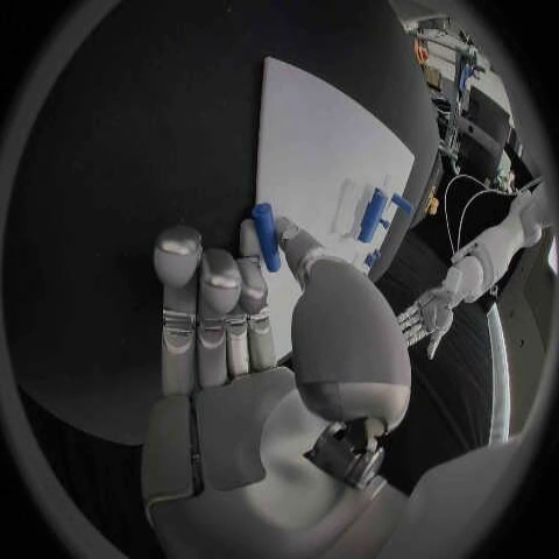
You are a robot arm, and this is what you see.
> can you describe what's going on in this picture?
a grey robot hand is reaching over a dark table, with a small blue cylinder by its thumb and fingers. under it is a pale, flat board with a few more blue pieces on it. a second robot hand is off to the right, and there's some equipment and cables in the background.
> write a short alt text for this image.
a wrist-camera view of a grey robot hand with a blue peg over a pale board on a dark table.
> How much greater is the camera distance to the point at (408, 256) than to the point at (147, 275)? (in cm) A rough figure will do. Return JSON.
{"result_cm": 164}
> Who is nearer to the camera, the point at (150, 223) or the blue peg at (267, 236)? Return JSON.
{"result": "point at (150, 223)"}
